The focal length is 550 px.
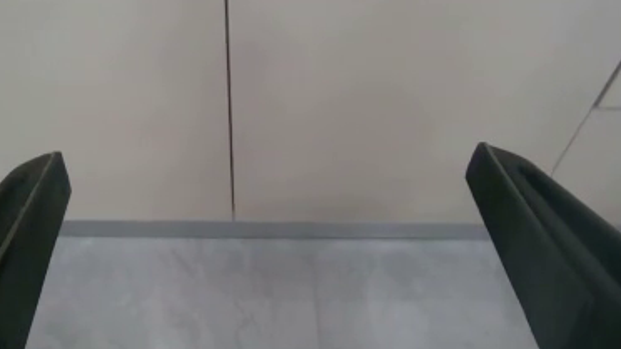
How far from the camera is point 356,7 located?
515mm

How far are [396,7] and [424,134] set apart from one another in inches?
7.01

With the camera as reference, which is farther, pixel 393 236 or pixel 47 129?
pixel 393 236

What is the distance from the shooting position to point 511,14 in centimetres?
54.0

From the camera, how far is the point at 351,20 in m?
0.525

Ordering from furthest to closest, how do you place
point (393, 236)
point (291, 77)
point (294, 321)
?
point (393, 236)
point (294, 321)
point (291, 77)

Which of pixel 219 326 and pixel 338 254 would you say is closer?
pixel 219 326

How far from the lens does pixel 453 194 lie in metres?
0.738

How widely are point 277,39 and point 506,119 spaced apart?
282 millimetres

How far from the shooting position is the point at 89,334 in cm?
68.8

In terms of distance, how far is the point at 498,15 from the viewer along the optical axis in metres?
0.539

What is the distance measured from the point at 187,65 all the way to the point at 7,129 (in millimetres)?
226

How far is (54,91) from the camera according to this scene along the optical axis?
0.541m

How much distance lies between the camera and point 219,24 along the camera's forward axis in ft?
1.666

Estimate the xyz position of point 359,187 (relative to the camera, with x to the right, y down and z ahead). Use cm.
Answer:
(5.9, 1.7, 71.1)

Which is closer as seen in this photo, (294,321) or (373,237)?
(294,321)

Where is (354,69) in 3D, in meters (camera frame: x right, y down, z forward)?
(0.042, -0.107, 0.569)

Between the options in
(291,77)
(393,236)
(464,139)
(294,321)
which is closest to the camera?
(291,77)

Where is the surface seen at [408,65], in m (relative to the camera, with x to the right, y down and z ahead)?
(0.096, -0.110, 0.573)

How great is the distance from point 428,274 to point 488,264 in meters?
0.096

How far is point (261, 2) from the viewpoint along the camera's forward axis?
1.633 feet

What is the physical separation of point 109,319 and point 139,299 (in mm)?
49

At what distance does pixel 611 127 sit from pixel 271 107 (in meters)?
0.388
